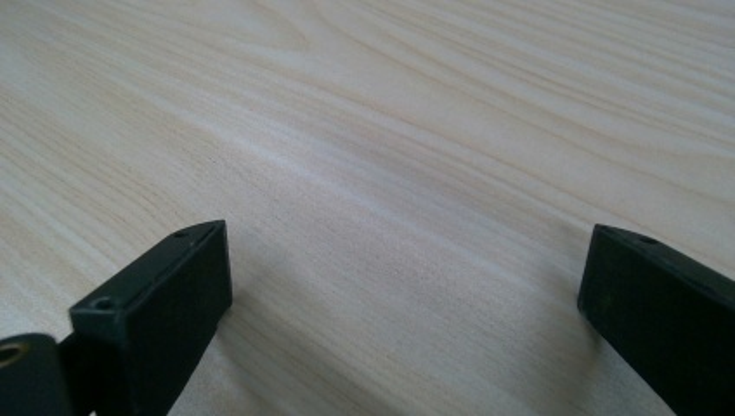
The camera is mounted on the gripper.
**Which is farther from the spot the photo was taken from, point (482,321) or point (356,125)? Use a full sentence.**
Between point (482,321) and point (356,125), the one lying at greater depth is point (356,125).

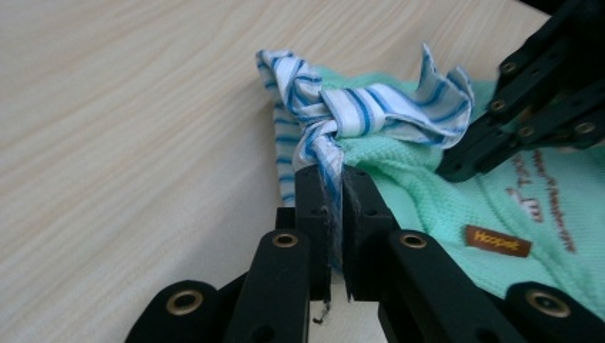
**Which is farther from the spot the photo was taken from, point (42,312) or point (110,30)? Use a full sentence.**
Between point (42,312) and point (110,30), the one lying at greater depth is point (110,30).

